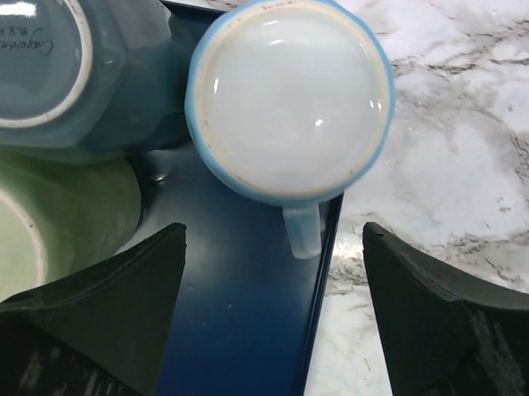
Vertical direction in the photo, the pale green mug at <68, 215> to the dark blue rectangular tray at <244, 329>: down.
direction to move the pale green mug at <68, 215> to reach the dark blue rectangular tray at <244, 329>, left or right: right
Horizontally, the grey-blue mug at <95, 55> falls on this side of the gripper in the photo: left
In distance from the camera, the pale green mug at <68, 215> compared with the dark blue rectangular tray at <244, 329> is closer.
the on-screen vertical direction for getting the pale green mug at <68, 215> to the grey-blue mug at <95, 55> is up
